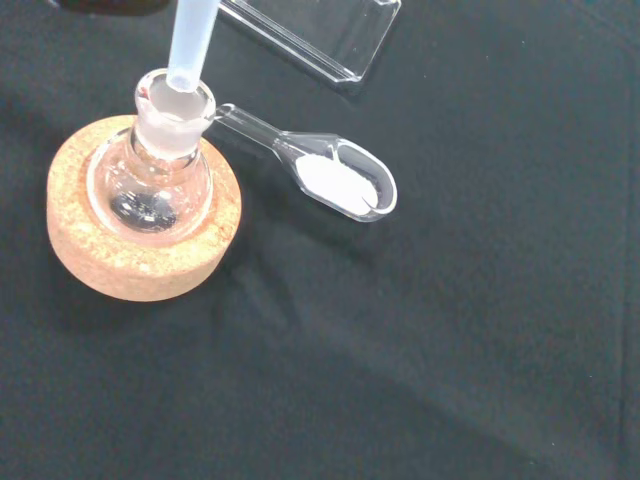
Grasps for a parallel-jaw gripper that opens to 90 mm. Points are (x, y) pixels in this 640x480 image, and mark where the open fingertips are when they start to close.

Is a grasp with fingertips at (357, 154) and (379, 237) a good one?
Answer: Yes

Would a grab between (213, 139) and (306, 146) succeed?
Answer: No

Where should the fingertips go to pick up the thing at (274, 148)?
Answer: [[337, 242], [381, 154]]

